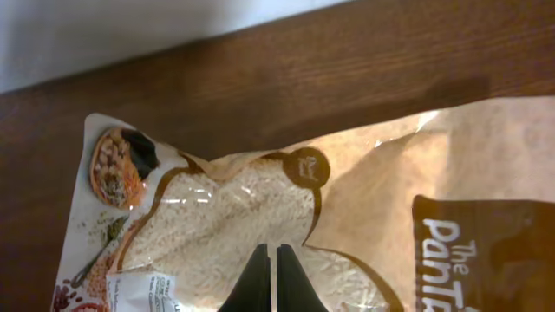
The camera is separated from the rice packet seen at (217, 216) by 13cm.
In the comparison between the spot at (324, 117) and the spot at (460, 191), the closer to the camera is the spot at (460, 191).
In this photo, of the spot at (78, 68) and the spot at (303, 139), the more distant one is the spot at (78, 68).
The rice packet seen at (217, 216) and the spot at (324, 117) sit about 8cm from each other.
The distance between the camera and the spot at (19, 50) comes out to 16cm.
The spot at (96, 21) appears at a camera distance of 15cm.
The camera sees the spot at (19, 36) at a depth of 15cm.
In the real scene, the spot at (303, 139) and the spot at (78, 68) are separated by 15cm, point to point.
